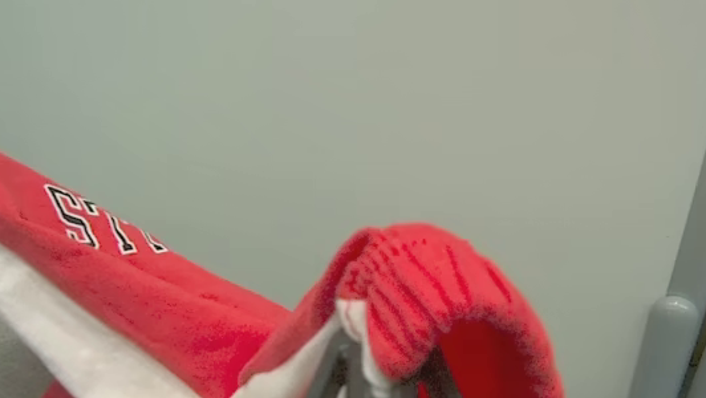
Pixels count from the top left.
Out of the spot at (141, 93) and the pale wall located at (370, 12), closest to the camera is the pale wall located at (370, 12).
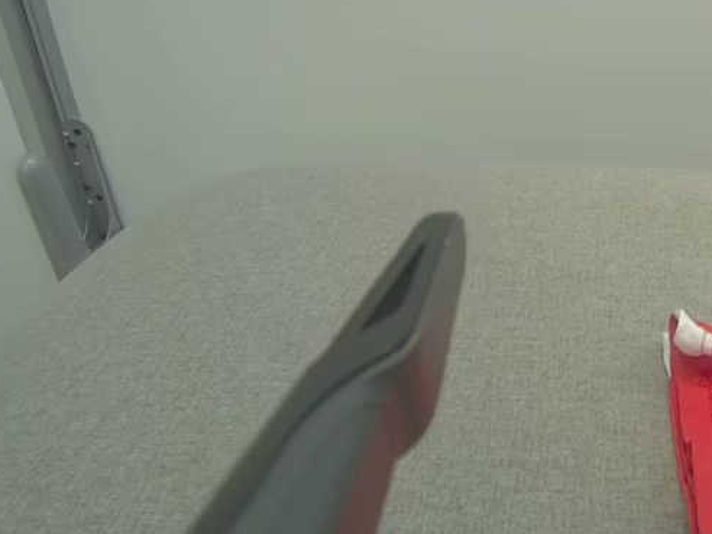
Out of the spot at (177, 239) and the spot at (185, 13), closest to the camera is the spot at (177, 239).
